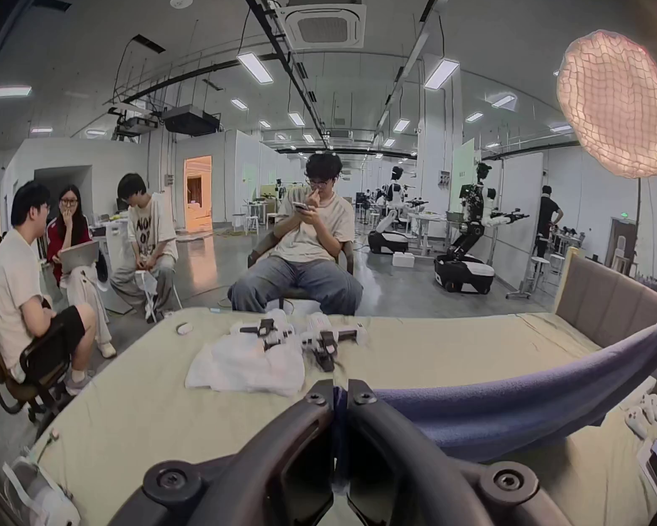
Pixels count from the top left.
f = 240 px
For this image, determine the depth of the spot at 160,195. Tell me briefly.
From the lens, the spot at 160,195 is about 5.2 feet away.
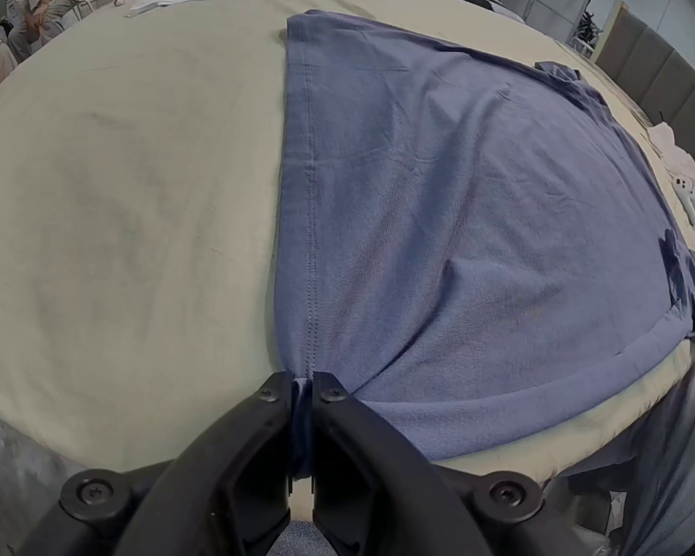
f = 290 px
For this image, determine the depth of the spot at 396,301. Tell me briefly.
From the lens, the spot at 396,301 is about 0.5 feet away.
